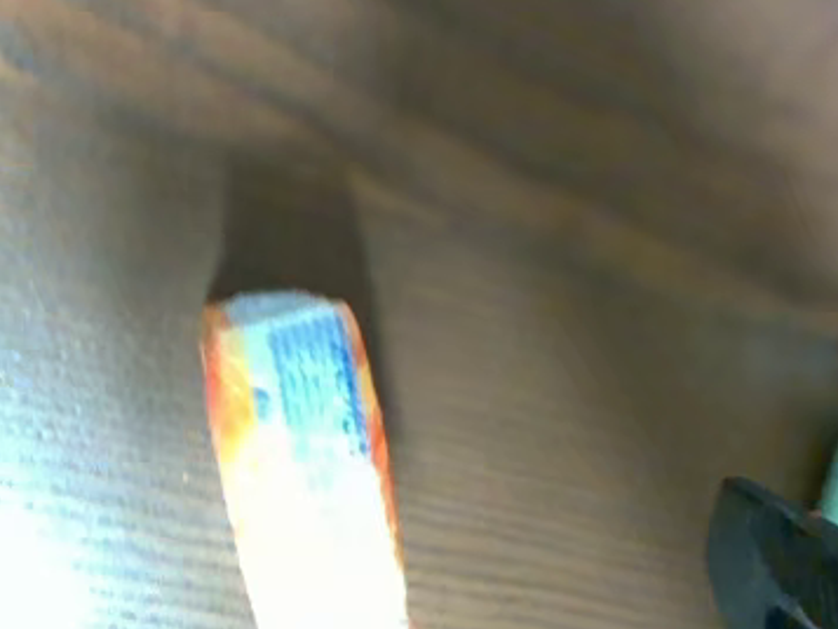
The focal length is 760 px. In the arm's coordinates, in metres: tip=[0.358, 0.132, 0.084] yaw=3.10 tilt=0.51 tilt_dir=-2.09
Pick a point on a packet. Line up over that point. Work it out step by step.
Packet: at (294, 409)
Where the gripper would land: (267, 481)
Gap right in the picture ≈ 0.004 m
Gap up in the picture ≈ 0.012 m
Picture right, in the arm's axes = (cos(yaw), sin(yaw)) = (cos(3.10), sin(3.10)) = (-0.999, 0.042)
Picture up, in the arm's axes = (-sin(yaw), cos(yaw)) = (-0.042, -0.999)
Move = gap right × picture right + gap up × picture up = 0.004 × (-0.999, 0.042) + 0.012 × (-0.042, -0.999) = (-0.005, -0.012) m
New position = tip + move = (0.358, 0.132) + (-0.005, -0.012) = (0.353, 0.120) m
Distance to move = √((-0.005)² + (-0.012)²) = 0.013 m
Lined up before the move (within 0.02 m)? 0.013 < 0.02, so yes
